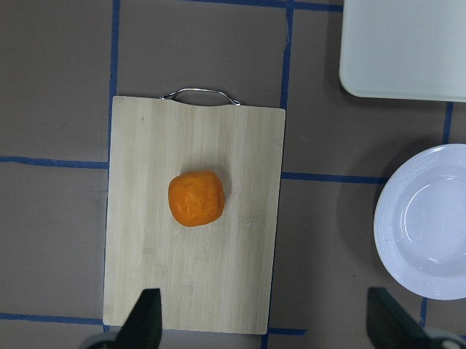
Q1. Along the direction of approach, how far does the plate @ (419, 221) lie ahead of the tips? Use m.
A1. 0.33

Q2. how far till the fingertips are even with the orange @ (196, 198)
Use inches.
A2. 10

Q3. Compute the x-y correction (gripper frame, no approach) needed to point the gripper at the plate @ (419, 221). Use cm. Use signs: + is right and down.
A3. [26, 5]

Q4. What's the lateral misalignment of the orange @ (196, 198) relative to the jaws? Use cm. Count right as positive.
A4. -6

